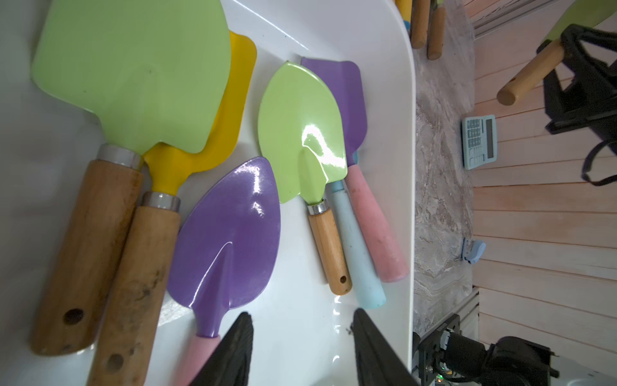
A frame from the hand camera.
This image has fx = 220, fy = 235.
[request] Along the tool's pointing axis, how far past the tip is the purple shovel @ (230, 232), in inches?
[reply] About 2.2 in.
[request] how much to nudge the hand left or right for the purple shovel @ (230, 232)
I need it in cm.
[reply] Left: 4.9 cm.
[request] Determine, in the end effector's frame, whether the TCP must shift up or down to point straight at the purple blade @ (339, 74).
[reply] Up.
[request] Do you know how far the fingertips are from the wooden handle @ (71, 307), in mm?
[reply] About 98 mm.
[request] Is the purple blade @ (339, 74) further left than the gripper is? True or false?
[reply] False.
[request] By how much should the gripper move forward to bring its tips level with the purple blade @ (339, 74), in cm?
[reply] About 17.6 cm.
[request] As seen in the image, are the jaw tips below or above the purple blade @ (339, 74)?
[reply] Below.
